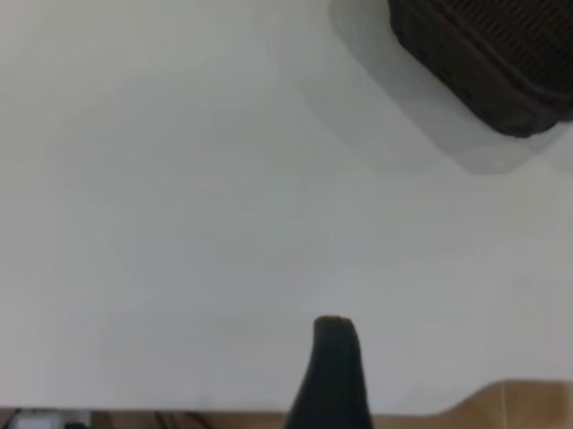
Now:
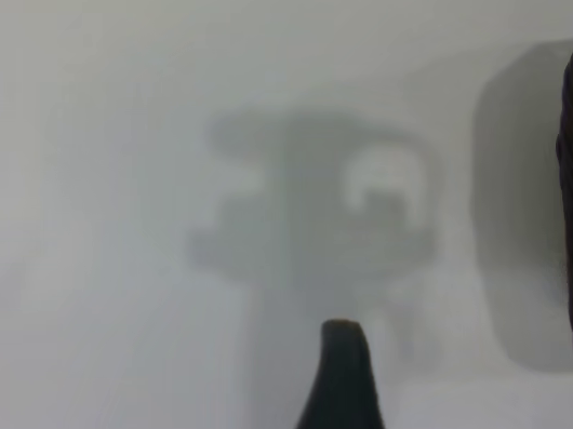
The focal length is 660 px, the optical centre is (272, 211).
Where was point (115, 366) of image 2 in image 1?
[121, 191]
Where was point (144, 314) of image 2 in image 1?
[157, 148]
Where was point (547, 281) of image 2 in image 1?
[517, 150]
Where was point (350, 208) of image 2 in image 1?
[353, 77]
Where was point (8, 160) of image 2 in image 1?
[58, 10]
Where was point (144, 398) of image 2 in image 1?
[144, 222]
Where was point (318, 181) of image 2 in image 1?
[327, 54]
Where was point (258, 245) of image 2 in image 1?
[270, 100]
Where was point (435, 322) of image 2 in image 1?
[420, 176]
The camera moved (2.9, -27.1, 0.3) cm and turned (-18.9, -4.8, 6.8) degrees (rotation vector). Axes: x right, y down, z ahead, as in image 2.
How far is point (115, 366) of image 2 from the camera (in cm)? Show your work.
Same point in image 1: (121, 191)
Lens distortion: small
Without the rotation = (121, 191) rotated by (18.9, 4.8, -6.8) degrees = (156, -19)
Parallax in y = -19 − 366 = -385 px
Pixels from centre = -19 − 211 = -230 px
Depth = (focal length × move down − pixels from centre × move ahead) ÷ parallax = (660 × (-27.1) − (-230) × 0.3) ÷ (-385) = (-17886 − (-69)) ÷ (-385) = -17817 ÷ (-385) = 46.3 cm
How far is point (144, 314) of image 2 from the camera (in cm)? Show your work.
Same point in image 1: (157, 148)
Lens distortion: small
Without the rotation = (157, 148) rotated by (18.9, 4.8, -6.8) degrees = (185, -72)
Parallax in y = -72 − 314 = -386 px
Pixels from centre = -72 − 211 = -283 px
Depth = (focal length × move down − pixels from centre × move ahead) ÷ parallax = (660 × (-27.1) − (-283) × 0.3) ÷ (-386) = (-17886 − (-84.9)) ÷ (-386) = -17801.1 ÷ (-386) = 46.1 cm
